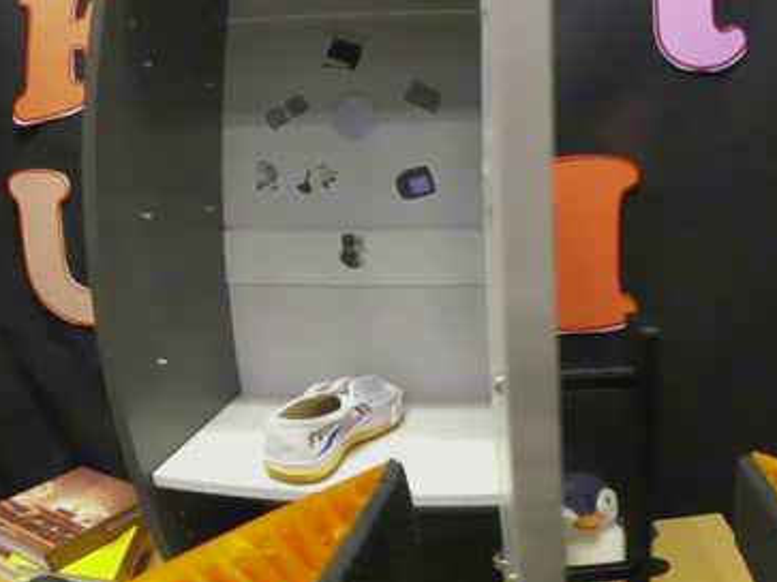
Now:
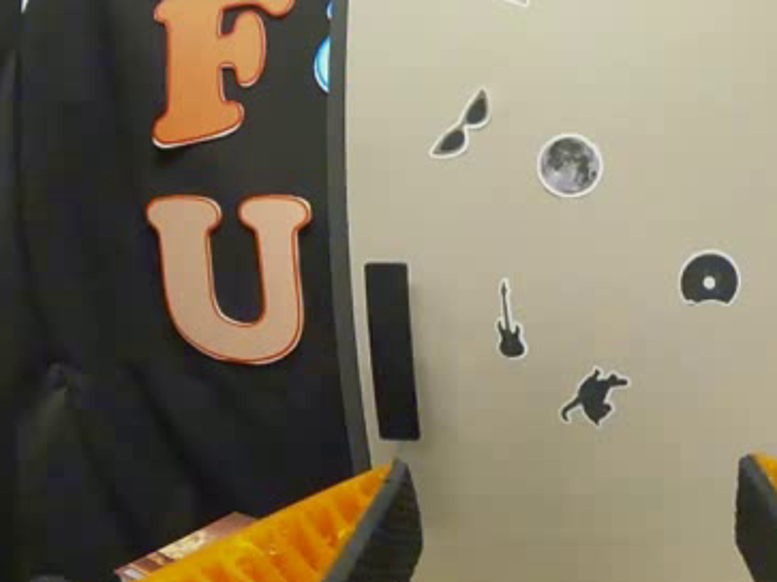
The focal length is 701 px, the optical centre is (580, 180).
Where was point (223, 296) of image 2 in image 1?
[74, 263]
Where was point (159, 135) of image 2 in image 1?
[18, 113]
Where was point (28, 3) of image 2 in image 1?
out of view
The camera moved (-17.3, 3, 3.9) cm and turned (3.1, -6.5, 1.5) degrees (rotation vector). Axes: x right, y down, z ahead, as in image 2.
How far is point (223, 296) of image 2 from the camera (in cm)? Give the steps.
In image 1: (74, 263)
Lens distortion: too large to triangulate
Depth ≈ 95.5 cm
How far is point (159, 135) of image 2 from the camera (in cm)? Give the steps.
In image 1: (18, 113)
Lens distortion: too large to triangulate
Depth ≈ 97.5 cm
